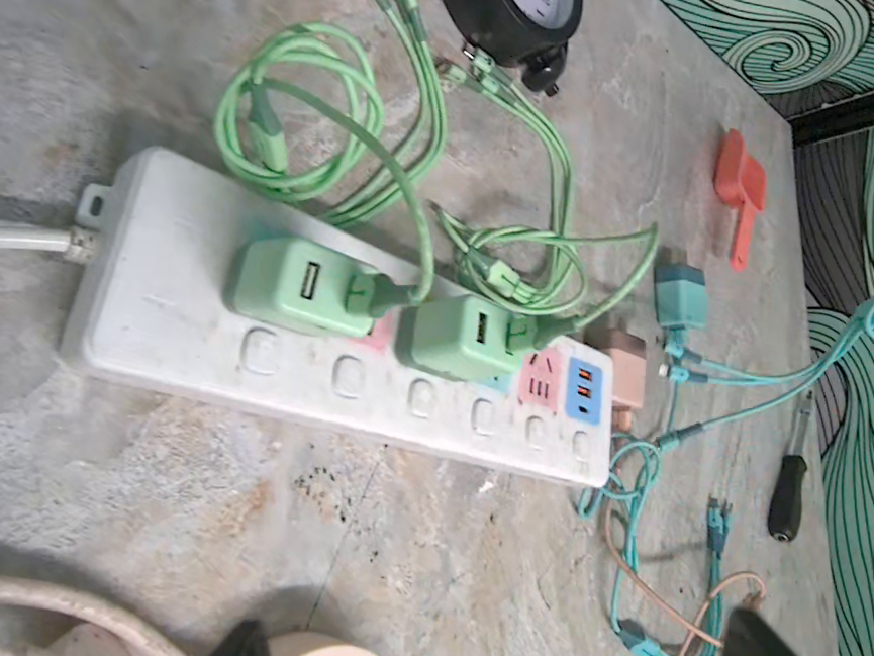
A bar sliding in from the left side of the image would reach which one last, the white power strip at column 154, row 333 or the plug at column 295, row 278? the plug
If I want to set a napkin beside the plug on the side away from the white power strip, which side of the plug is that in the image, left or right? right
